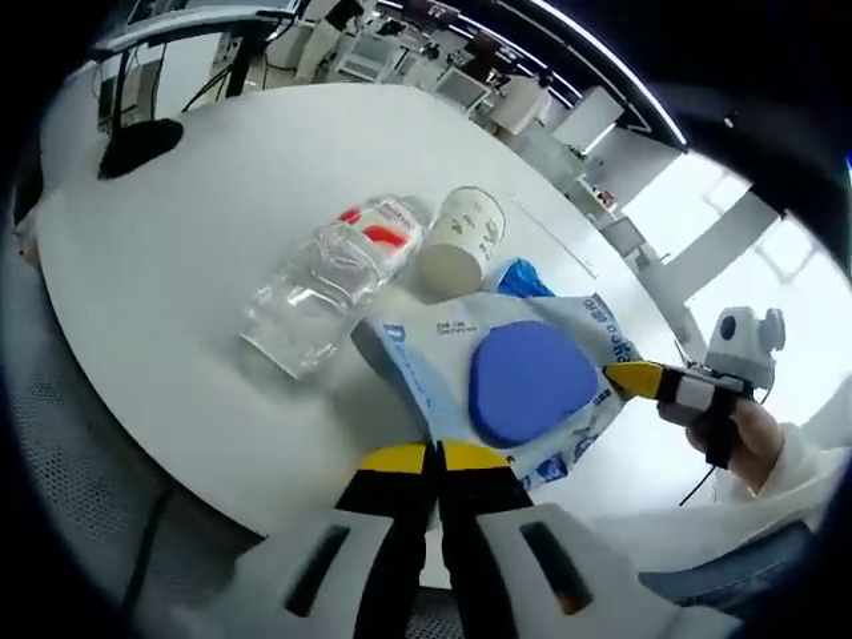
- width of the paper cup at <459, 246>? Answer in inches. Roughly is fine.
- It's about 2 in across.
